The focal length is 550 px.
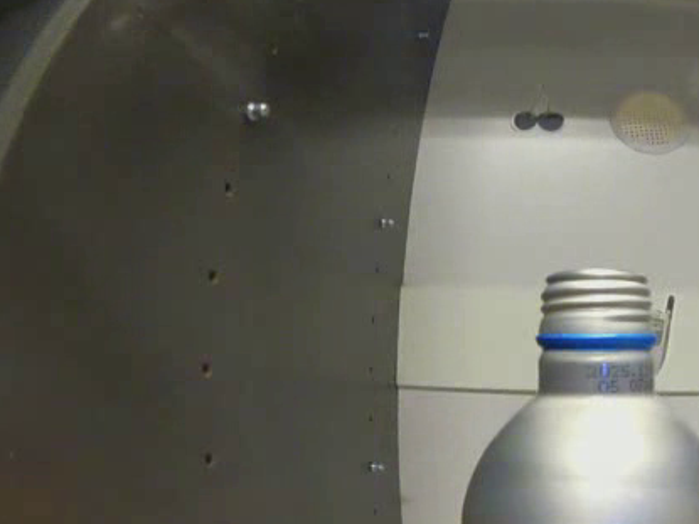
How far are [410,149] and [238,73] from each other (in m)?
0.203

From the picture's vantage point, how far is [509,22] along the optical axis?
392 millimetres

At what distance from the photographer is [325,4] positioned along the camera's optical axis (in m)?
0.227

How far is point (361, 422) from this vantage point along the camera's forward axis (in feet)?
0.928

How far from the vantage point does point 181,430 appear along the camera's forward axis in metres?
0.156

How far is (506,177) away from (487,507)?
29.8 centimetres

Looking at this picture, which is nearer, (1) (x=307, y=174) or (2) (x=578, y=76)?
(1) (x=307, y=174)

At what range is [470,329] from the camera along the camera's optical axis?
322 mm

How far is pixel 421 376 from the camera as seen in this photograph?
12.78 inches

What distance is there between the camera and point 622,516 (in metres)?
0.074

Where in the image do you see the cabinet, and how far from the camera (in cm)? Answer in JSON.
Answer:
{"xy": [213, 263], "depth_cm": 17.9}

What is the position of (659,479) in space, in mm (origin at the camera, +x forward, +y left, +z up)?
(78, -53, -45)

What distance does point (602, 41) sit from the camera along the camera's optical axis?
0.359m

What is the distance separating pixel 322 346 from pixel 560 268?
164 millimetres

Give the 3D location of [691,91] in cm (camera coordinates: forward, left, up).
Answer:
(32.2, -23.4, 15.3)

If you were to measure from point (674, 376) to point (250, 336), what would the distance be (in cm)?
24.3

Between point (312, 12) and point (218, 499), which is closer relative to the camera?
point (218, 499)

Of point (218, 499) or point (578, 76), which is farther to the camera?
point (578, 76)
